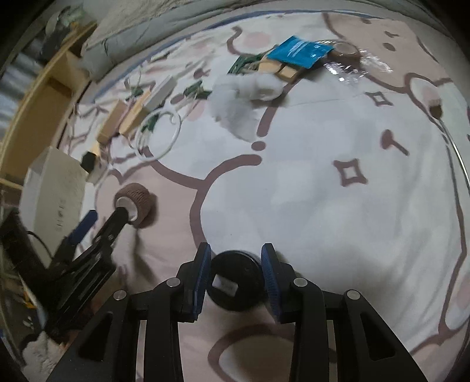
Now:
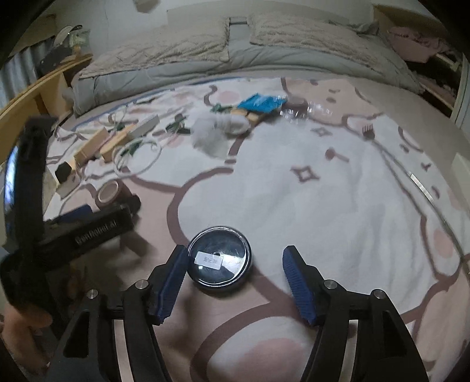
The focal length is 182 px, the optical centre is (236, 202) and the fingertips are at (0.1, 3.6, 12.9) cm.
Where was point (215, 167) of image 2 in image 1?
[240, 154]
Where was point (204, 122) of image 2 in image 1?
[221, 90]
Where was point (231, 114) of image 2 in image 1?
[259, 72]
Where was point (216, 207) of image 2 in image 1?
[239, 214]
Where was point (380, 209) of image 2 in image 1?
[425, 237]
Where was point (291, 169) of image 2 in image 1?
[333, 162]
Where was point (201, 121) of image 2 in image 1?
[220, 89]
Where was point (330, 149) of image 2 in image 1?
[387, 131]
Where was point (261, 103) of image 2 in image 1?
[299, 52]
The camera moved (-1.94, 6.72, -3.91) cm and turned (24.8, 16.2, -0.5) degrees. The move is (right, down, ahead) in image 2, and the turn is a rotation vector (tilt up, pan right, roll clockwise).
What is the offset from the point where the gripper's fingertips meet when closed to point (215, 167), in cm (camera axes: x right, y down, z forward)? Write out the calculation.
Same point in image 1: (240, 154)
Lens distortion: small
With the camera's turn undone = (240, 154) rotated by (-24.8, -16.2, 0.5) degrees = (187, 234)
Shift in y = 234 - 167 = 67 px
Pixels from centre = 234 - 202 = 32 px
Depth = (focal length · move down - pixels from centre · move ahead) / shift = (182 · 6.72 - 32 · (-3.91)) / 67 = (1223.04 - (-125.12)) / 67 = 1348.16 / 67 = 20.1 cm
Right of the camera = (x - centre x) · depth / focal length = (215 - 236) · 20.1 / 182 = -2.3 cm
Down from the camera = (y - centre y) · depth / focal length = (167 - 202) · 20.1 / 182 = -3.9 cm
Offset = (right, down, depth) - fingertips = (-2.3, -3.9, 20.1) - (0.1, 3.6, 12.9) = (-2.4, -7.5, 7.2) cm
Between the fingers? no
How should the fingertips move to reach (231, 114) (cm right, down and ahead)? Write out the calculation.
Same point in image 1: (259, 72)
Lens distortion: too large to triangulate
Depth by eye ≈ 22.7 cm
Right of the camera ≈ -0.7 cm
Down from the camera ≈ -12.0 cm
Offset = (right, down, depth) - fingertips = (-0.7, -12.0, 22.7) - (0.1, 3.6, 12.9) = (-0.8, -15.6, 9.8) cm
Between the fingers? no
